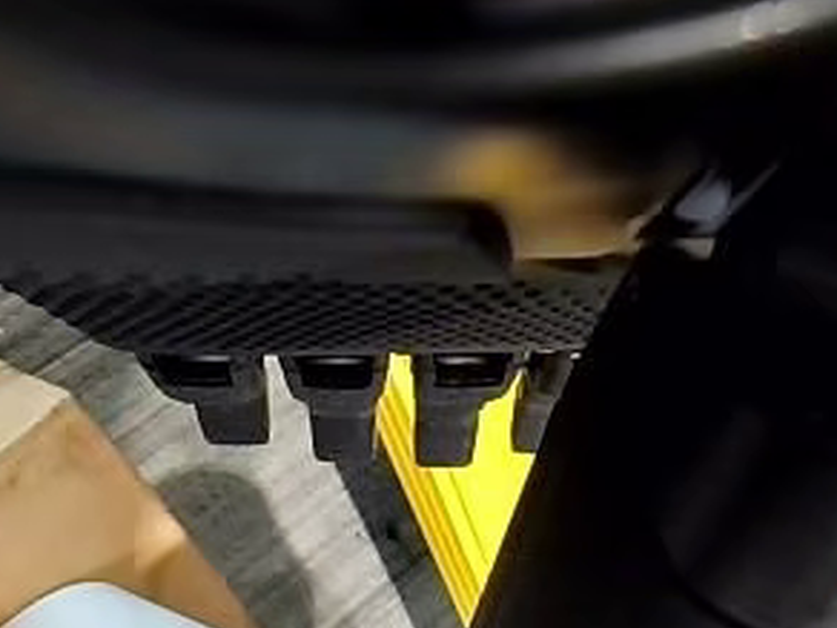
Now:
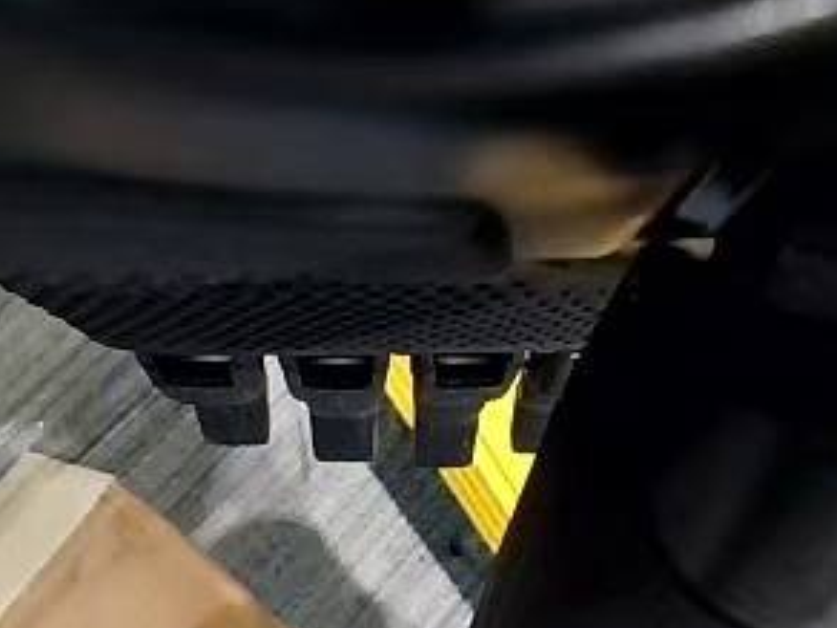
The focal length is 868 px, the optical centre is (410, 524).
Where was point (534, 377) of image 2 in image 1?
on the gripper
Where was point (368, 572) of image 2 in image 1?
[303, 538]
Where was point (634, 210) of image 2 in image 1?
on the gripper
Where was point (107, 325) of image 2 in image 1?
on the gripper
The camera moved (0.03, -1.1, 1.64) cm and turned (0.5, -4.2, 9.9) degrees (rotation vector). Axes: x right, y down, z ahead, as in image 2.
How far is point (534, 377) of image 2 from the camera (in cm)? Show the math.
Same point in image 1: it moves with the camera, so can't triangulate
Depth by eye ≈ 15.8 cm
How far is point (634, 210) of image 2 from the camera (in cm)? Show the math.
Same point in image 1: it moves with the camera, so can't triangulate
Depth by eye ≈ 5.7 cm
